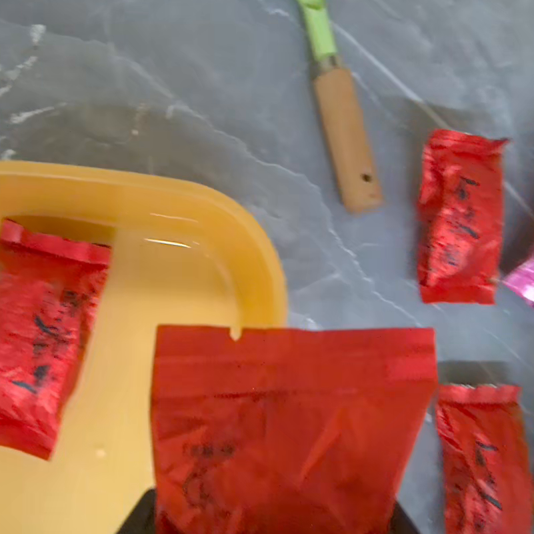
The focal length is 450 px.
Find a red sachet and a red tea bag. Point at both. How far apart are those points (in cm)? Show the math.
Red sachet: pixel (5, 401), depth ≈ 20.3 cm
Red tea bag: pixel (477, 415), depth ≈ 26.0 cm
Difference across the image ≈ 24.3 cm
Depth difference = 26.0 - 20.3 = 5.7 cm
Total distance = √(difference across the image² + depth difference²) = √(24.3² + 5.7²) = 25.0 cm
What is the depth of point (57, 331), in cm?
21.1
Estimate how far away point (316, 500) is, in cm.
7.2
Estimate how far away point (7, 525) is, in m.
0.224
